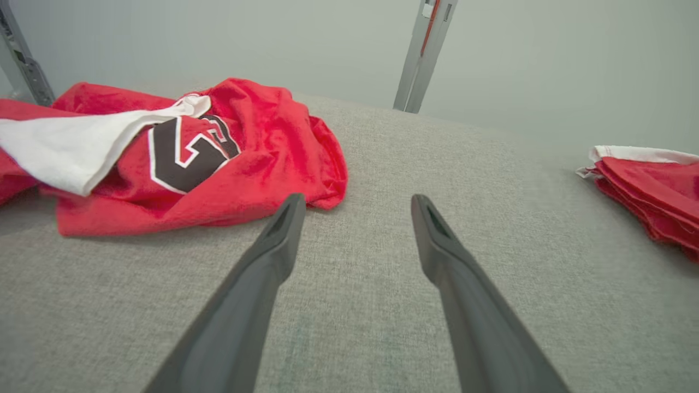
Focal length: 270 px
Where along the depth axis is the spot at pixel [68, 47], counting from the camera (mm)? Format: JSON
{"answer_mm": 669}
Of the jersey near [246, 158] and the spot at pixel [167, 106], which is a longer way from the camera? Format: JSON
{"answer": "spot at pixel [167, 106]"}
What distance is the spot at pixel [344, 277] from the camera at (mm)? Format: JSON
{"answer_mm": 172}
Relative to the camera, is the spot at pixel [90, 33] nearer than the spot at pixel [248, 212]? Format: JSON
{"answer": false}
